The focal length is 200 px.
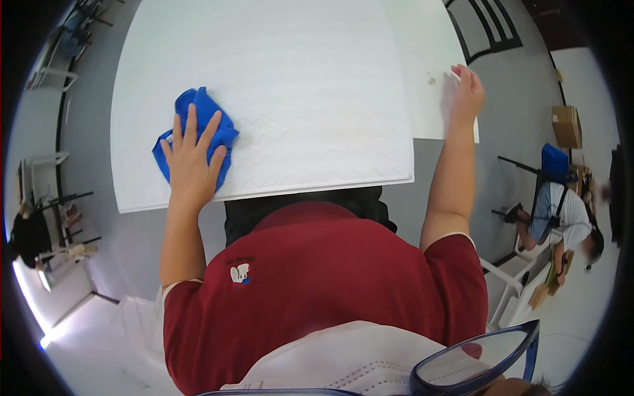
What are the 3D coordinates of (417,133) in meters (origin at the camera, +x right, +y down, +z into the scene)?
(0.172, -0.106, 0.297)

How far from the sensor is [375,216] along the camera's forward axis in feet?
1.67

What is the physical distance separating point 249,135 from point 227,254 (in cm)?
16.9

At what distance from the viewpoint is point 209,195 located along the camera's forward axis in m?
0.26

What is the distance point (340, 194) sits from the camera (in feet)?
1.58

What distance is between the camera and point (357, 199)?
1.629 ft

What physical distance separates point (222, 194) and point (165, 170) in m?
0.11

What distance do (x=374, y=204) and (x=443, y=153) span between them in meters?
0.24

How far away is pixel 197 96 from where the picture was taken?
0.24 metres

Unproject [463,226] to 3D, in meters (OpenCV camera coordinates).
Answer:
(0.259, 0.052, 0.281)

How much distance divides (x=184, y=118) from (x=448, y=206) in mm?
448

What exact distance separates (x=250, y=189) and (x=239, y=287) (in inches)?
5.89

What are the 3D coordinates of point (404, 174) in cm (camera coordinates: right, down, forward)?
(14.5, -3.6, 30.6)

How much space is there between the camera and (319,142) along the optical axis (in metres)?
0.29

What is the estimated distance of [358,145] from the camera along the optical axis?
295 millimetres

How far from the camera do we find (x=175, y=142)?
0.801 ft

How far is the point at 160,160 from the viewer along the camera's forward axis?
262 millimetres

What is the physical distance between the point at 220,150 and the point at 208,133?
32mm
